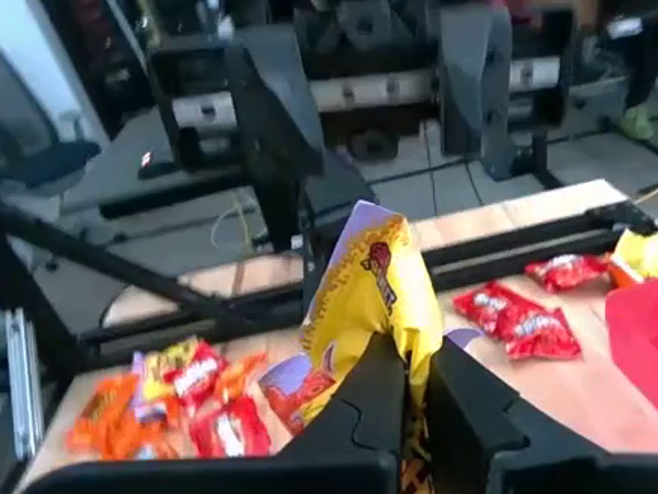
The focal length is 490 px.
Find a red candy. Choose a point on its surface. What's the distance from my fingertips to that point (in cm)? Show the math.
Where the fingertips would meet: at (420, 354), depth ≈ 10.9 cm
Red candy: at (569, 271), depth ≈ 56.2 cm
Forward = object depth − fingertip depth = 56.2 − 10.9 = 45.3 cm
Right of the fingertips ≈ 21.6 cm
Down from the fingertips ≈ -1.8 cm
Total distance = √(forward² + right² + down²) = √(45.3² + 21.6² + (-1.8)²) = 50.2 cm
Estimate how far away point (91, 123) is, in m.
3.12
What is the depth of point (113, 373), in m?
0.58
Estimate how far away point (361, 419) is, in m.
0.07
